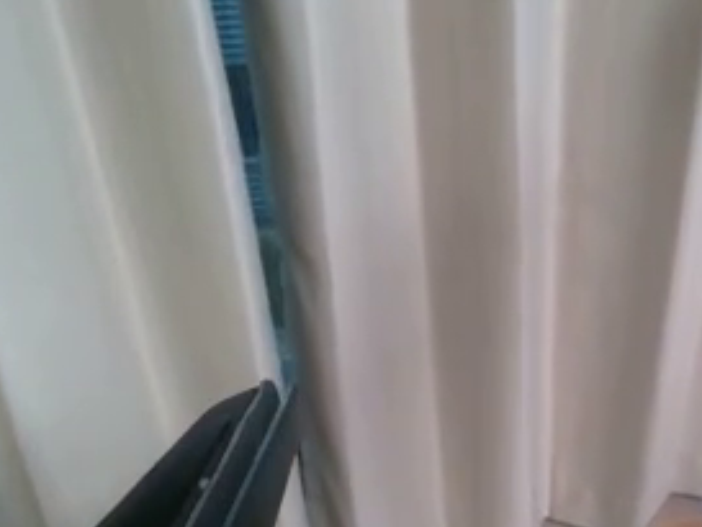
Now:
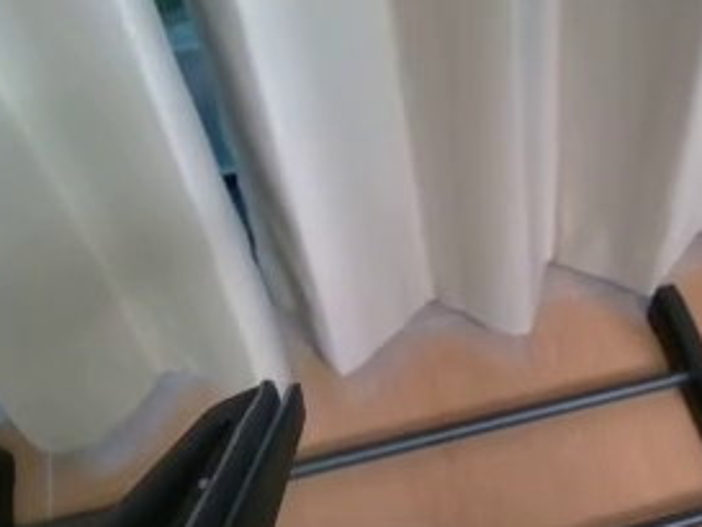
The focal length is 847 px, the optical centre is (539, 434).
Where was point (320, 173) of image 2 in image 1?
[368, 434]
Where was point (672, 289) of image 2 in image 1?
out of view
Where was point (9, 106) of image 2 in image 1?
[141, 382]
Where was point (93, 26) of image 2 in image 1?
[223, 327]
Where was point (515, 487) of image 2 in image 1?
out of view
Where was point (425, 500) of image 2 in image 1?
out of view
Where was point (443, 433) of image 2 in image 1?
out of view
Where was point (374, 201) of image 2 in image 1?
[405, 459]
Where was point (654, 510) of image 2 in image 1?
out of view
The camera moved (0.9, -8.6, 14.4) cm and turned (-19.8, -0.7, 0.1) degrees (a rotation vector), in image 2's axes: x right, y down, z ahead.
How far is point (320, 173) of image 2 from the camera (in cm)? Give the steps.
In image 1: (368, 434)
Lens distortion: small
Without the rotation = (368, 434) rotated by (19.8, 0.7, -0.1) degrees = (368, 130)
Shift in x = 368 - 320 = 48 px
Pixels from centre = 368 - 539 = -171 px
Depth = (focal length * move right - pixels from centre * move ahead) / shift = (847 * 0.9 - (-171) * 14.4) / 48 = (762.3 - (-2462.4)) / 48 = 3224.7 / 48 = 67.2 cm
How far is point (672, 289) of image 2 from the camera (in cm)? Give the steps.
In image 1: out of view, so can't triangulate
Estimated depth ≈ 97.4 cm
